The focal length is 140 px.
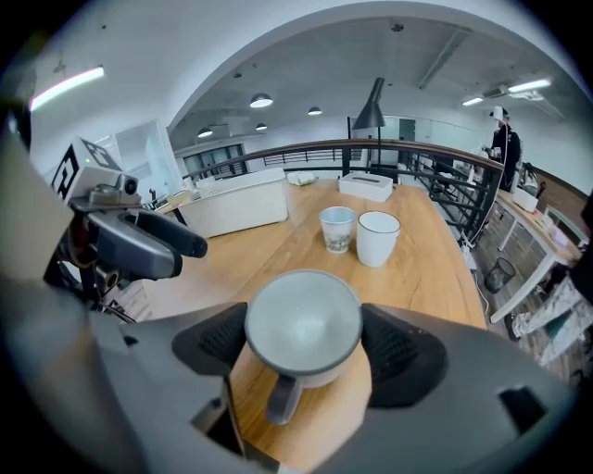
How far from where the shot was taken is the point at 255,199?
0.40 m

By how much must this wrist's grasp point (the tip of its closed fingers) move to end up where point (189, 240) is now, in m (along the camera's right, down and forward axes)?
(-0.126, -0.048, 0.030)

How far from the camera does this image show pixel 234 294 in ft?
0.83

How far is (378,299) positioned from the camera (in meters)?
0.21

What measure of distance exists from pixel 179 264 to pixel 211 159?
6.77 m

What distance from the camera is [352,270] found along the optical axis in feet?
0.88

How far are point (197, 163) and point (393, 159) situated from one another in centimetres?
785.7

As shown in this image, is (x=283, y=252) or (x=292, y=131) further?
(x=292, y=131)

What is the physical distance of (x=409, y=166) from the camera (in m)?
3.56

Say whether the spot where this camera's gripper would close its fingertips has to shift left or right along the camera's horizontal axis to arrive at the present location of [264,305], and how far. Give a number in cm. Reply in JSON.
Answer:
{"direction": "left", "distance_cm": 1.9}

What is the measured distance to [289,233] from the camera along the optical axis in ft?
1.31

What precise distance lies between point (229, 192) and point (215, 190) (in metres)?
0.27

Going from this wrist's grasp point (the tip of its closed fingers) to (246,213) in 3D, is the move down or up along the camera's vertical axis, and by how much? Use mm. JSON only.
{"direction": "up", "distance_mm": 124}

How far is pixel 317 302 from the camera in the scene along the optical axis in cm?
8.6

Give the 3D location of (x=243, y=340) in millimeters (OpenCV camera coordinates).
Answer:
(-39, 68, 74)

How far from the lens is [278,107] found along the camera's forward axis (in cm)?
431.5

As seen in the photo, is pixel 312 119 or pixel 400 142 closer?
pixel 400 142

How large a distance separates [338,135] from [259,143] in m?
3.58

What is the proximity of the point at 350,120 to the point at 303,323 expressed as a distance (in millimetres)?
7048

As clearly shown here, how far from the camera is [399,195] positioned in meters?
0.53

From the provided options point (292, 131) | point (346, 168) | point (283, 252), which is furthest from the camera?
point (292, 131)

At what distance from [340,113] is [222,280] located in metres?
6.72

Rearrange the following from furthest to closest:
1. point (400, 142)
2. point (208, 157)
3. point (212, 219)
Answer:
point (208, 157)
point (400, 142)
point (212, 219)

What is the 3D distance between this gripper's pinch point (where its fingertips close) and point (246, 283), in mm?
205

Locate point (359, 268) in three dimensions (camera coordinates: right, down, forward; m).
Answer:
(0.114, 0.065, 0.269)

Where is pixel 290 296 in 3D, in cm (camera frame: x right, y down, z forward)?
(-0.9, 4.2, 9.2)

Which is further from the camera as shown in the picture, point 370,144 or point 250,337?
point 370,144
